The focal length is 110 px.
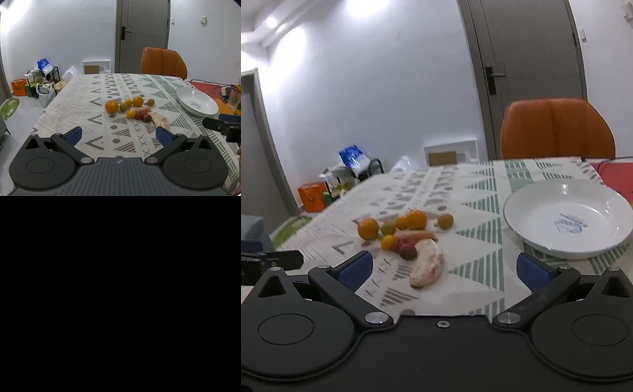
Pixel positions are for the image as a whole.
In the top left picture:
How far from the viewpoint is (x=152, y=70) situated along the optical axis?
0.85 metres

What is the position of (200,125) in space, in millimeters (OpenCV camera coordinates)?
(267, 83, 292)

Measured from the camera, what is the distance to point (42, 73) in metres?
1.52

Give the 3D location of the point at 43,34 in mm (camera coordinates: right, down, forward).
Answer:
(-1279, -1114, 1309)

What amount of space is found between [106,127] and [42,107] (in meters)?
1.68

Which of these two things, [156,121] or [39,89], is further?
[39,89]

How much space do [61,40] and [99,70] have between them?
0.84 meters

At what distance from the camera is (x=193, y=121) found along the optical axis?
316 mm

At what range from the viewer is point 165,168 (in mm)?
50

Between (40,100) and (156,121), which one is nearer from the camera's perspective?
(156,121)

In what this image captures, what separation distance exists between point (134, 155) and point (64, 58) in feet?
6.10

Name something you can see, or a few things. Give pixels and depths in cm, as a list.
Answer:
- fruits [132, 111]: 32.4 cm
- tabletop [84, 105]: 36.2 cm

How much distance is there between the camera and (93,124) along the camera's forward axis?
0.976 feet

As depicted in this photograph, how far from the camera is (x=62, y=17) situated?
1.23 metres

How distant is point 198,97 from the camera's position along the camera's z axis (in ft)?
1.38

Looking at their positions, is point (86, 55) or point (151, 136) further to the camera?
point (86, 55)

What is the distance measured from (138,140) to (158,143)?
1.92 inches

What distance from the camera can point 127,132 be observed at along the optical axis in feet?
0.92
